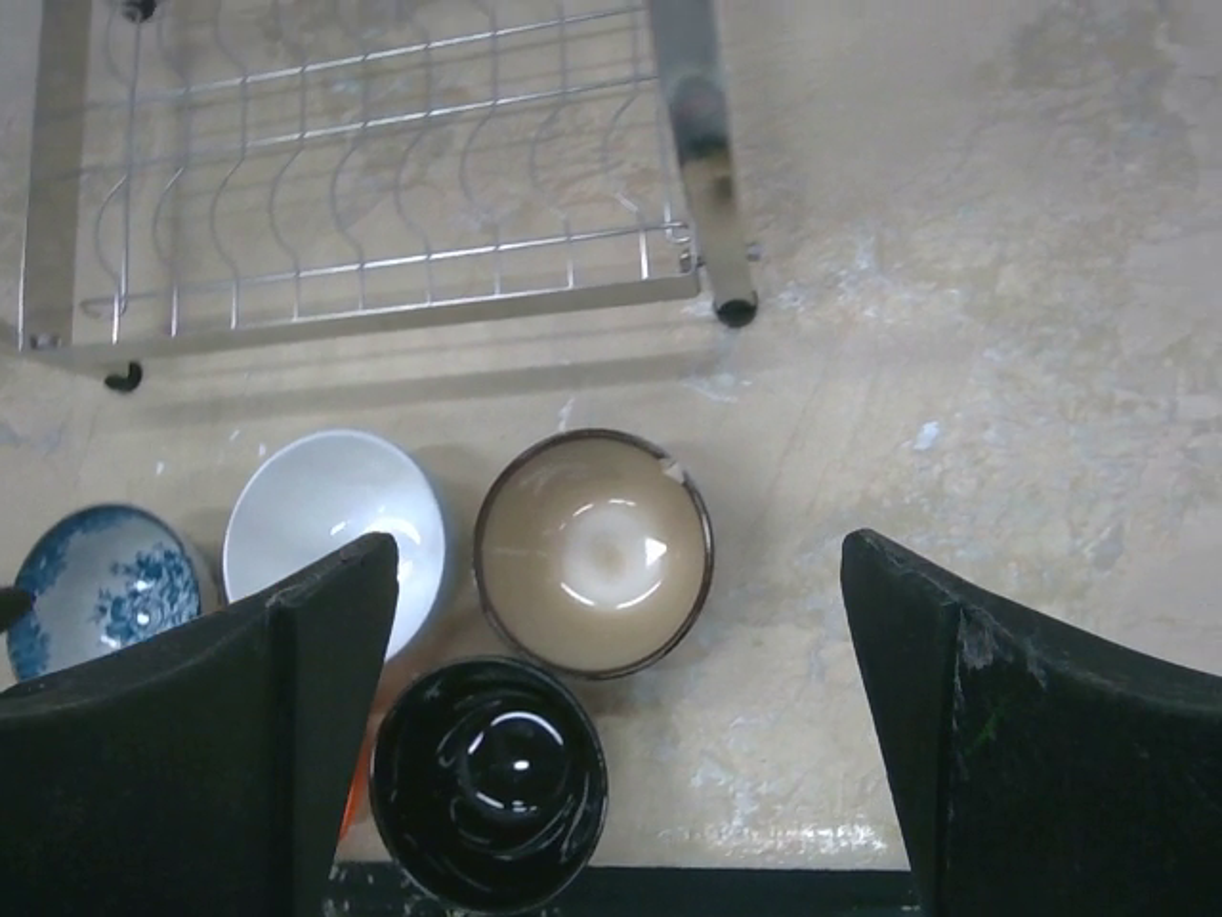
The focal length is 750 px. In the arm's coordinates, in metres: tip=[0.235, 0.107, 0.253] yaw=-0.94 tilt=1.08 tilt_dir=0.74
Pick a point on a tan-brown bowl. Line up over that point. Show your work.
Tan-brown bowl: pixel (592, 526)
Where the gripper would land: (708, 579)
Error right in the image ≈ -0.063 m
Error up in the image ≈ 0.030 m
Image right, in the arm's axes = (cos(yaw), sin(yaw)) = (cos(-0.94), sin(-0.94)) = (0.590, -0.808)
Image up, in the arm's axes = (-sin(yaw), cos(yaw)) = (0.808, 0.590)
Move = error right × image right + error up × image up = -0.063 × (0.590, -0.808) + 0.030 × (0.808, 0.590) = (-0.013, 0.069) m
Target = tip + move = (0.235, 0.107) + (-0.013, 0.069) = (0.222, 0.176) m
Length of the move = √((-0.013)² + 0.069²) = 0.070 m
Lined up already (within 0.02 m)? 0.070 ≥ 0.02, so no
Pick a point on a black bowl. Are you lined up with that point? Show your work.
Black bowl: pixel (489, 768)
Where the gripper would land: (708, 579)
Error right in the image ≈ -0.117 m
Error up in the image ≈ -0.092 m
Image right, in the arm's axes = (cos(yaw), sin(yaw)) = (cos(-0.94), sin(-0.94)) = (0.590, -0.808)
Image up, in the arm's axes = (-sin(yaw), cos(yaw)) = (0.808, 0.590)
Move = error right × image right + error up × image up = -0.117 × (0.590, -0.808) + (-0.092) × (0.808, 0.590) = (-0.143, 0.040) m
Target = tip + move = (0.235, 0.107) + (-0.143, 0.040) = (0.092, 0.147) m
Length of the move = √((-0.143)² + 0.040²) = 0.148 m
Lined up (within 0.02 m)? 0.148 ≥ 0.02, so no
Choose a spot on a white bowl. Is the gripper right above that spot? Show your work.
White bowl: pixel (337, 486)
Where the gripper would land: (708, 579)
Error right in the image ≈ -0.201 m
Error up in the image ≈ 0.053 m
Image right, in the arm's axes = (cos(yaw), sin(yaw)) = (cos(-0.94), sin(-0.94)) = (0.590, -0.808)
Image up, in the arm's axes = (-sin(yaw), cos(yaw)) = (0.808, 0.590)
Move = error right × image right + error up × image up = -0.201 × (0.590, -0.808) + 0.053 × (0.808, 0.590) = (-0.076, 0.194) m
Target = tip + move = (0.235, 0.107) + (-0.076, 0.194) = (0.159, 0.301) m
Length of the move = √((-0.076)² + 0.194²) = 0.208 m
Lined up (within 0.02 m)? 0.208 ≥ 0.02, so no
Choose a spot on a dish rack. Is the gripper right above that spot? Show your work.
Dish rack: pixel (260, 170)
Where the gripper would land: (708, 579)
Error right in the image ≈ -0.283 m
Error up in the image ≈ 0.261 m
Image right, in the arm's axes = (cos(yaw), sin(yaw)) = (cos(-0.94), sin(-0.94)) = (0.590, -0.808)
Image up, in the arm's axes = (-sin(yaw), cos(yaw)) = (0.808, 0.590)
Move = error right × image right + error up × image up = -0.283 × (0.590, -0.808) + 0.261 × (0.808, 0.590) = (0.044, 0.383) m
Target = tip + move = (0.235, 0.107) + (0.044, 0.383) = (0.279, 0.490) m
Length of the move = √(0.044² + 0.383²) = 0.386 m
Lined up (within 0.02 m)? 0.386 ≥ 0.02, so no
